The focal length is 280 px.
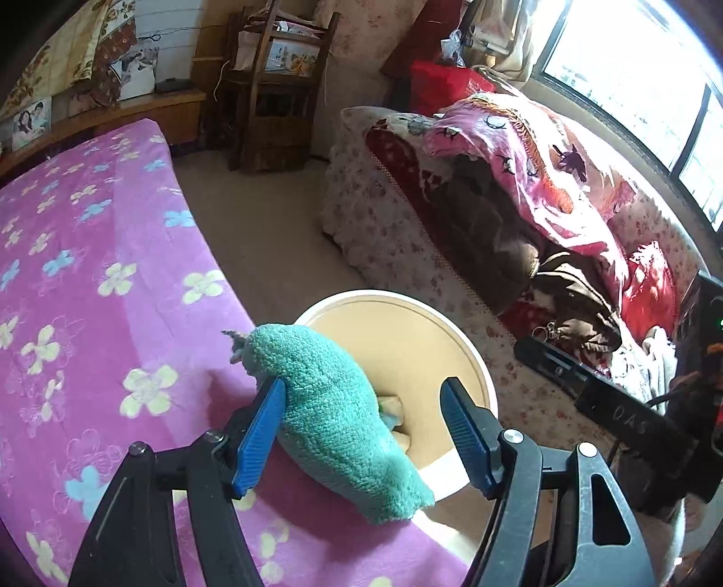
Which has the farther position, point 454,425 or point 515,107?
point 515,107

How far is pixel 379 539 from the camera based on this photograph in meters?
0.117

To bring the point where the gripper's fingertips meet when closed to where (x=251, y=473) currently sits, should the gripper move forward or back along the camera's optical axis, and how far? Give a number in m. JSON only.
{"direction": "back", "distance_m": 0.061}

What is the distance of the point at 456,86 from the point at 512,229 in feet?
1.826

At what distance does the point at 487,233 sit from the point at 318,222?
2.352ft

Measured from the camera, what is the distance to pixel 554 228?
18.55 inches

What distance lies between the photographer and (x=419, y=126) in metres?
0.554

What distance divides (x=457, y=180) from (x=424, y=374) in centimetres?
36.8

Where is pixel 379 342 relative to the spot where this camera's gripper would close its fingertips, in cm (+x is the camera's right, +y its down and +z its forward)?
(2.8, 1.3, 28.1)

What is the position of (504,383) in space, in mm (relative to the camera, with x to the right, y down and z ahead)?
(344, 176, 586)

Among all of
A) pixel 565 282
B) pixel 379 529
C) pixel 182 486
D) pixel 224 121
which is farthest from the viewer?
pixel 224 121

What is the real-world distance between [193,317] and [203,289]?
26mm

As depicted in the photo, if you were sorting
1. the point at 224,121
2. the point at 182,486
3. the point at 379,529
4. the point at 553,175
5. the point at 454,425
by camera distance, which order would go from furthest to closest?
the point at 224,121, the point at 553,175, the point at 379,529, the point at 454,425, the point at 182,486

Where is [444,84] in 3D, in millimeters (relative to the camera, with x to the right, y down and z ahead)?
(265, -713, 630)

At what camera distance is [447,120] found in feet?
1.517

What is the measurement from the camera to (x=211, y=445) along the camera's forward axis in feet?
0.220

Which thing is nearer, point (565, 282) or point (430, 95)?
point (565, 282)

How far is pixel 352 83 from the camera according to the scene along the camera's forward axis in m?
1.098

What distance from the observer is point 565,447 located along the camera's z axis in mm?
488

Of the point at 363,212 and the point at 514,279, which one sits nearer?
the point at 514,279

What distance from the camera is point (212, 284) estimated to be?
0.190m

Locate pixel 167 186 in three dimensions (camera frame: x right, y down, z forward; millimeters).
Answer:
(-233, -150, 251)

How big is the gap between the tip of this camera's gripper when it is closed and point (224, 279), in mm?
140

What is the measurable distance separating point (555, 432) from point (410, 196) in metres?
0.668

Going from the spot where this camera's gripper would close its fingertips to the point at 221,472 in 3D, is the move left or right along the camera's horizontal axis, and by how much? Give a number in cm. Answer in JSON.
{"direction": "left", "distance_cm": 3.9}

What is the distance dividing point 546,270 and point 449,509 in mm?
578

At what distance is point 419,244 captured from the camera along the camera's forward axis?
2.083 ft
